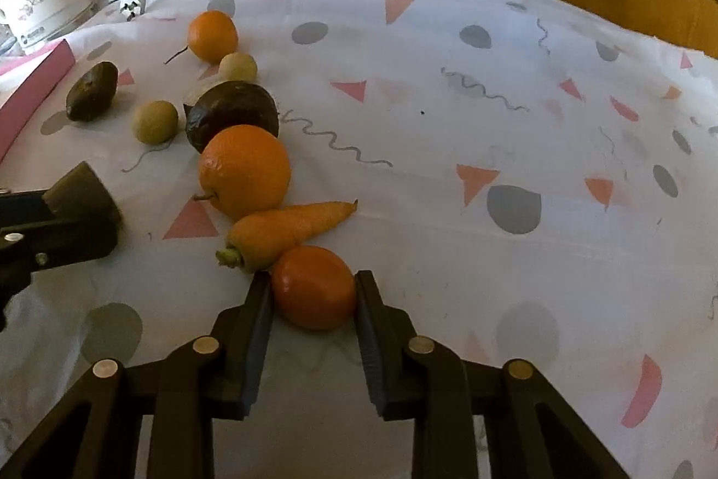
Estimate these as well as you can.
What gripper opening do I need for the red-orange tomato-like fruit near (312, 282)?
Approx. 2.8 cm.
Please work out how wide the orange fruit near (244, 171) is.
Approx. 3.7 cm.
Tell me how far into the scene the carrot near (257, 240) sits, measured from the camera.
Approx. 11.8 cm.
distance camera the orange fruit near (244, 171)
Approx. 12.4 cm.
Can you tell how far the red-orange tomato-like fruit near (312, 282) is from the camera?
Approx. 10.7 cm.
